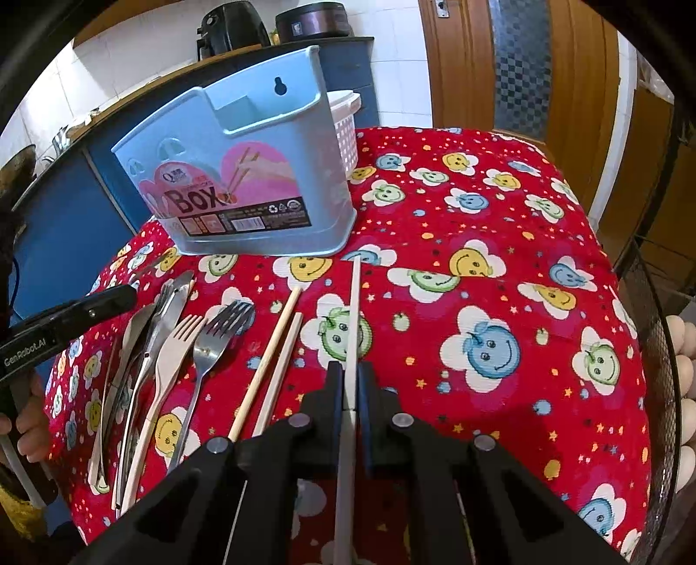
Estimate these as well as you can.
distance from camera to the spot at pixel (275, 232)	18.1 cm
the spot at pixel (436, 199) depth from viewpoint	21.0 cm
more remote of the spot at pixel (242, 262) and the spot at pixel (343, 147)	the spot at pixel (343, 147)
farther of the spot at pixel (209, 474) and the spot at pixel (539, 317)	the spot at pixel (539, 317)
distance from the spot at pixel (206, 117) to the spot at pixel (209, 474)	16.4 cm
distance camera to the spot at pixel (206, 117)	10.7 cm
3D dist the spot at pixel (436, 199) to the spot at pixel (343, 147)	10.2 cm
